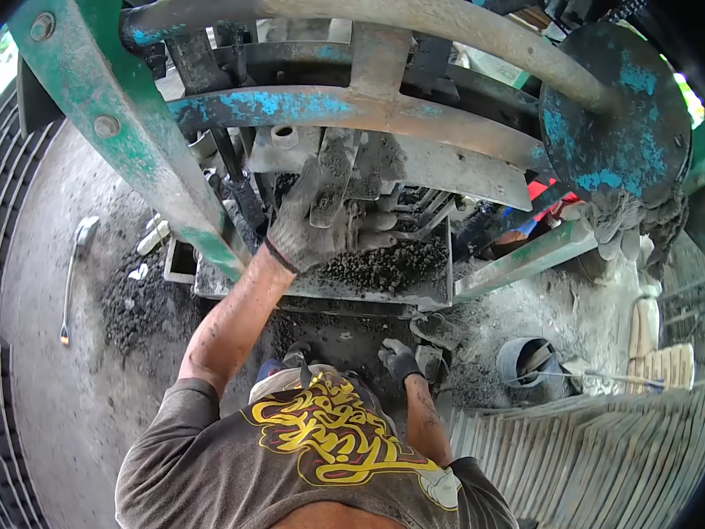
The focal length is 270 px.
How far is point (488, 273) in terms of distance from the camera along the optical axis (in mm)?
637

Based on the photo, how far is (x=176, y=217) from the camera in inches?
13.11

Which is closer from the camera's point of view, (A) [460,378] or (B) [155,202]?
(B) [155,202]

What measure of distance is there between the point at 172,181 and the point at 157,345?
1422 millimetres

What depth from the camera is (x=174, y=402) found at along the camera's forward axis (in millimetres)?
233

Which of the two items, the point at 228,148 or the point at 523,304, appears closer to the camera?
the point at 228,148

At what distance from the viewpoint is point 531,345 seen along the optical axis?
1.200 meters

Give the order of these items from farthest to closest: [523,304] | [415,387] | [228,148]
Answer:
[523,304], [415,387], [228,148]

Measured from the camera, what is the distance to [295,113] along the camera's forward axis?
326 millimetres

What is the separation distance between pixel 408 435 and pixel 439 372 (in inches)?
36.10

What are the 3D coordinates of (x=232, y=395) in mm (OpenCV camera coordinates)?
(-627, 685, 1209)

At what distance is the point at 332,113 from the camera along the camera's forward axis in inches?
12.94

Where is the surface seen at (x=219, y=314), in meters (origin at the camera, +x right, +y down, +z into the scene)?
(-0.184, 0.068, 0.341)

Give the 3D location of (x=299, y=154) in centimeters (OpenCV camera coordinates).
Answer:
(-7.4, -15.9, 36.4)

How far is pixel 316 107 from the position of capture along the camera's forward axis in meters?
0.316

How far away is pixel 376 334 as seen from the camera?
4.640 ft

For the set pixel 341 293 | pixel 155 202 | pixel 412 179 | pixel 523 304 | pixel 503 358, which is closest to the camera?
pixel 155 202

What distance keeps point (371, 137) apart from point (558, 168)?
10.64 inches

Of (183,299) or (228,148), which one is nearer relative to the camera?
(228,148)

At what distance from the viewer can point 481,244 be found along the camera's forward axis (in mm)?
953

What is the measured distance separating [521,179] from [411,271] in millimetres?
464

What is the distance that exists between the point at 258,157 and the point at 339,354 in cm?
117.7

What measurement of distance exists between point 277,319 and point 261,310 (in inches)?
41.31
